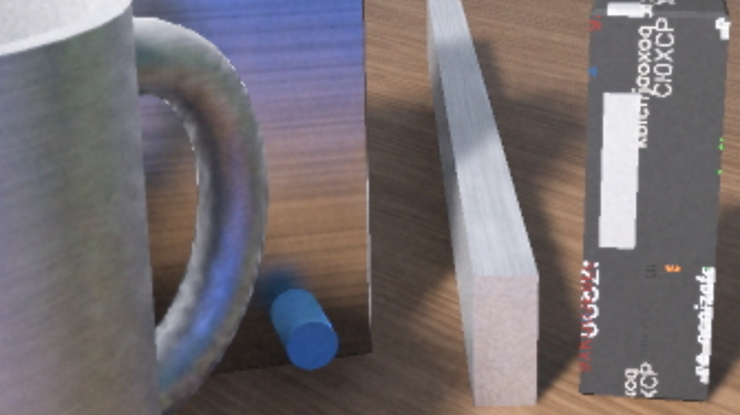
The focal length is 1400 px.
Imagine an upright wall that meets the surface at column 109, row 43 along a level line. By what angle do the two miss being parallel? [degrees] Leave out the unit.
0
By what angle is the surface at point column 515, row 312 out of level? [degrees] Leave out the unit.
90
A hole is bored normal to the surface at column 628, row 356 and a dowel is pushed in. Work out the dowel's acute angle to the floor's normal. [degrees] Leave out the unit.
90
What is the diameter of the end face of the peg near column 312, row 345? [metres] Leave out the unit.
0.008
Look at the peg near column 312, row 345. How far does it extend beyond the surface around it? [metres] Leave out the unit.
0.015
